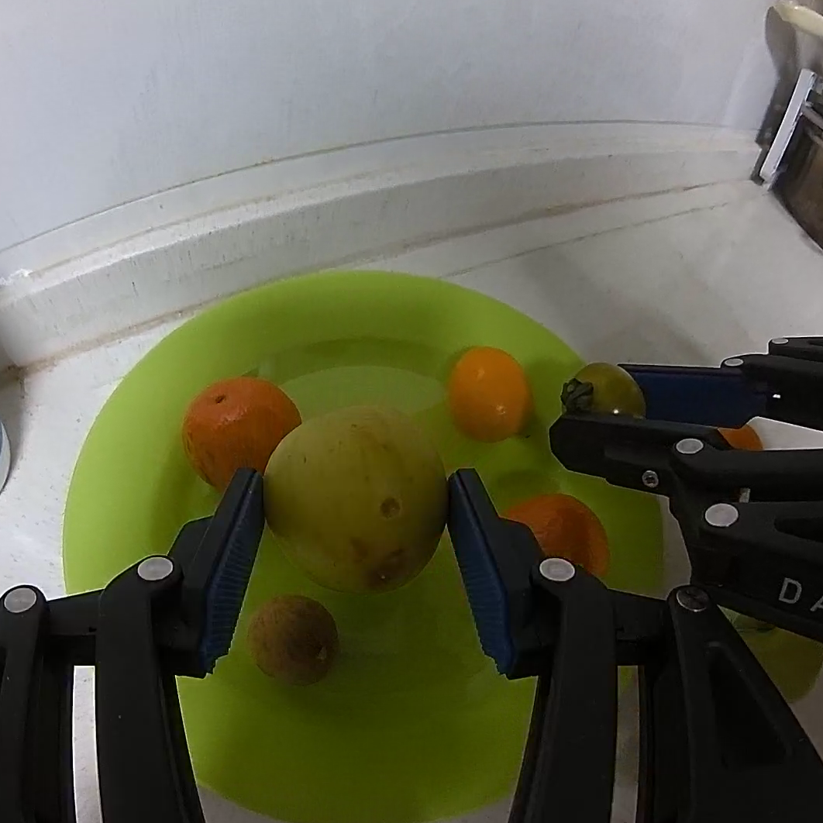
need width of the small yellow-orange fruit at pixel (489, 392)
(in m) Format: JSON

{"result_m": 0.032}

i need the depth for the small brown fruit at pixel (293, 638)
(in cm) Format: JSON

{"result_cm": 11.5}

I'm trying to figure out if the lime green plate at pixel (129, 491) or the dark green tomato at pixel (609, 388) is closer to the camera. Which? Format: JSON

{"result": "dark green tomato"}

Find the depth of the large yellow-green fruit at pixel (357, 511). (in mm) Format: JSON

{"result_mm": 98}

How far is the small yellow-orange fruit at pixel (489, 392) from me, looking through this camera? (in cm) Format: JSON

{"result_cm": 16.7}

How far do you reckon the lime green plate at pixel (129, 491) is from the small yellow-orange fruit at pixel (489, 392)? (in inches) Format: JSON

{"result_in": 5.4}

